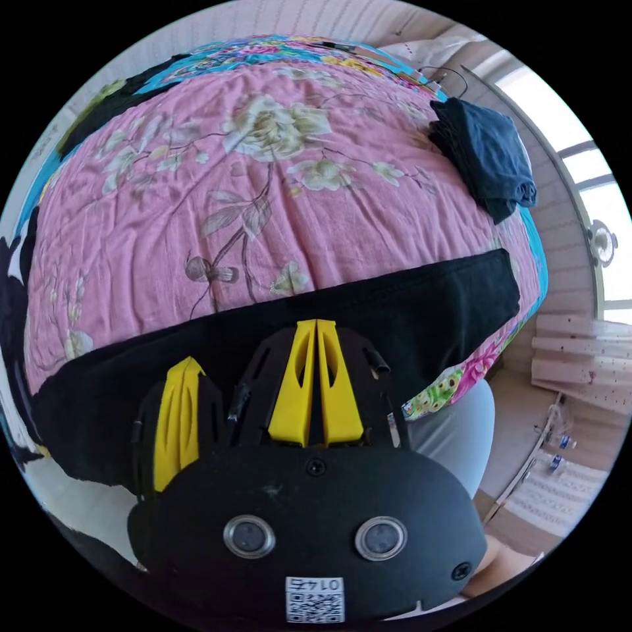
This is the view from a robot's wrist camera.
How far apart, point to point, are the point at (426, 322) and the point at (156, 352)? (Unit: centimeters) Around 26.5 centimeters.
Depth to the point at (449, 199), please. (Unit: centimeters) The point at (449, 199) sits about 21.1 centimeters away.
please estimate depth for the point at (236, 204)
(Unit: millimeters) That's 153 millimeters.
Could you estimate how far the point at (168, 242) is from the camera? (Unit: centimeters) Roughly 13.8 centimeters.
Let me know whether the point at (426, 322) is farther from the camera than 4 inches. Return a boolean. true
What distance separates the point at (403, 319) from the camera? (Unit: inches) I'd estimate 6.8 inches.
